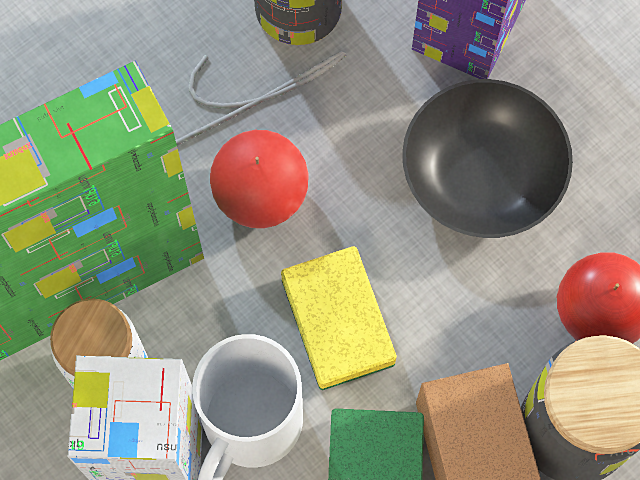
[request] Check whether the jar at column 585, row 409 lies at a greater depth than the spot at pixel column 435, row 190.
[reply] no
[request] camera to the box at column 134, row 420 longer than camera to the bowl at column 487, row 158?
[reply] no
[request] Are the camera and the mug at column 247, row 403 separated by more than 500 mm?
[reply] yes
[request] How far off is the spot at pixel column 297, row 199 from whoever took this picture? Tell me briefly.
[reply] Looks like 1172 mm.
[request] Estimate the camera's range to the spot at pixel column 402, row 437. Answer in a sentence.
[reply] The camera is 1123 mm from the spot at pixel column 402, row 437.
